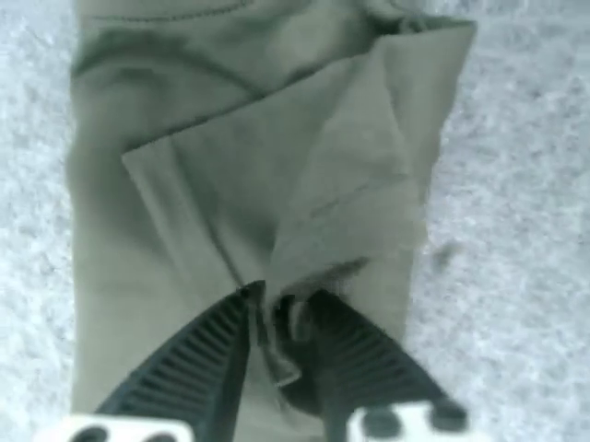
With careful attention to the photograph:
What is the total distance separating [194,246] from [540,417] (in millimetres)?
155

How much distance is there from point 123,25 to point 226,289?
0.319ft

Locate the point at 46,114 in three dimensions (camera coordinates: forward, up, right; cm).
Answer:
(16.2, 4.2, -9.6)

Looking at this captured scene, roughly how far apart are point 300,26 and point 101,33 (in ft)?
0.222

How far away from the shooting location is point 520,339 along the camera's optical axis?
163mm

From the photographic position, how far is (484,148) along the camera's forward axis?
150 millimetres

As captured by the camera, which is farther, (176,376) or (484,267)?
(484,267)

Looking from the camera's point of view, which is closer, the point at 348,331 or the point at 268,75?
the point at 348,331

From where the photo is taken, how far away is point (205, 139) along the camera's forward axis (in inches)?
5.64

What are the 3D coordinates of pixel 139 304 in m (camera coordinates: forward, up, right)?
(0.159, -0.031, -0.059)

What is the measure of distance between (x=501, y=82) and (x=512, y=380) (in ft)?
0.377

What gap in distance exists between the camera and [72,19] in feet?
0.503

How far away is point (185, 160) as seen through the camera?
0.145 m

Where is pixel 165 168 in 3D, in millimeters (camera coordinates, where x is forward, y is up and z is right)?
(145, 19, -45)

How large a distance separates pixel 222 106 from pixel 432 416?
0.111 meters

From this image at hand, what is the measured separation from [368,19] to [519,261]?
0.103m

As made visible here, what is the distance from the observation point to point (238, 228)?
148 millimetres

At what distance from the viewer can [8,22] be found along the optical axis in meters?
0.156

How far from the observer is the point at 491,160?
0.493 ft

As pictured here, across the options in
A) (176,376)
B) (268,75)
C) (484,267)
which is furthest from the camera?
(484,267)

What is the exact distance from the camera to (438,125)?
0.459 feet

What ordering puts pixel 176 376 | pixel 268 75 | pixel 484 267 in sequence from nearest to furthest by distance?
pixel 176 376 → pixel 268 75 → pixel 484 267
